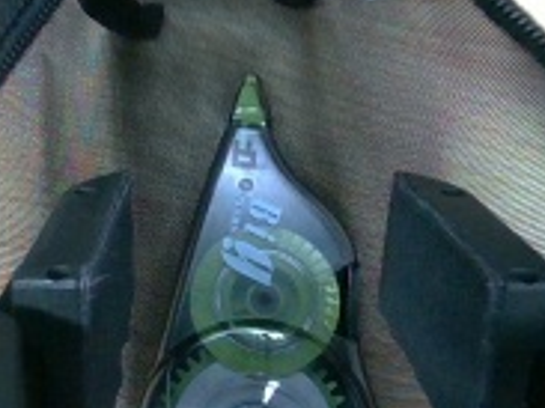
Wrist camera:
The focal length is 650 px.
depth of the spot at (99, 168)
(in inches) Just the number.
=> 6.0
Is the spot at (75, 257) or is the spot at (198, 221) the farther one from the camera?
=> spot at (198, 221)
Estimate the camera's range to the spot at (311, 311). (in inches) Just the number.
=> 4.8
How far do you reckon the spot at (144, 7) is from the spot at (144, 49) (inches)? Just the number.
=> 0.4
